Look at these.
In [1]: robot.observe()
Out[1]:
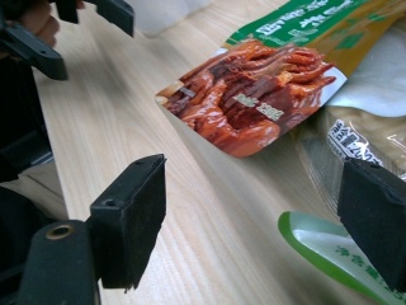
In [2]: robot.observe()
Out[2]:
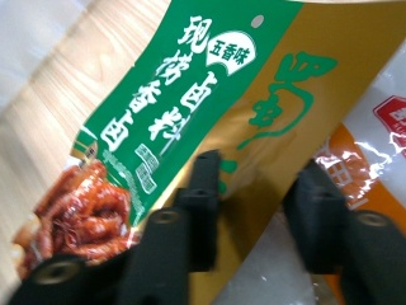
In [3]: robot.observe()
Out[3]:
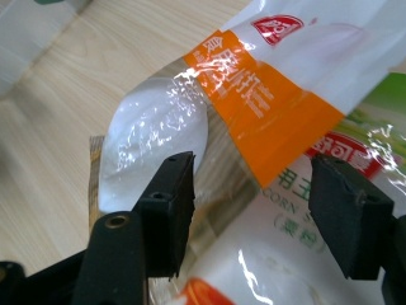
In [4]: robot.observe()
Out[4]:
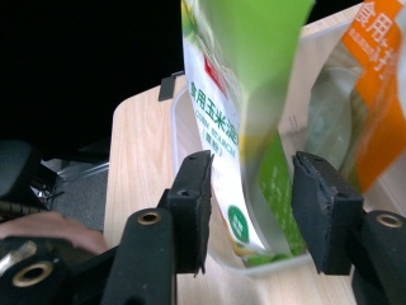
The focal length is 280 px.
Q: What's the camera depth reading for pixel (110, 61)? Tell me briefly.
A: The camera's distance to pixel (110, 61) comes out to 91.0 cm.
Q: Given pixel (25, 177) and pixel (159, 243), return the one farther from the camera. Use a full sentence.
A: Given pixel (25, 177) and pixel (159, 243), the farther one from the lens is pixel (25, 177).
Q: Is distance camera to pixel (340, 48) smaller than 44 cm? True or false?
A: true
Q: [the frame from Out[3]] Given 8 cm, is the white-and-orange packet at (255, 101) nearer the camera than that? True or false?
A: false
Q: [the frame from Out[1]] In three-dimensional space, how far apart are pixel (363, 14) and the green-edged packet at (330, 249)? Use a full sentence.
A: A string stretched from pixel (363, 14) to the green-edged packet at (330, 249) would measure 16.9 cm.
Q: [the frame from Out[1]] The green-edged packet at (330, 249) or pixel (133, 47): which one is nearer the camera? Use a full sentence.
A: Of the green-edged packet at (330, 249) and pixel (133, 47), the lower depth value goes to the green-edged packet at (330, 249).
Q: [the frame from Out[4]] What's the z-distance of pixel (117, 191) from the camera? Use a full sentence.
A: The estimated depth of pixel (117, 191) from the camera is 32.3 cm.
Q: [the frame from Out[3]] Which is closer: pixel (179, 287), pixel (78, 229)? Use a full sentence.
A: For pixel (179, 287) versus pixel (78, 229), closer to the camera is pixel (179, 287).
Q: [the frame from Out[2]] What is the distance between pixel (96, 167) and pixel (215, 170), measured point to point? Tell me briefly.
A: The estimated distance from pixel (215, 170) to pixel (96, 167) is 11.1 cm.
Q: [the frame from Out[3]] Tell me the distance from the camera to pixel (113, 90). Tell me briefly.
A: In camera coordinates, pixel (113, 90) has a depth of 25.1 cm.
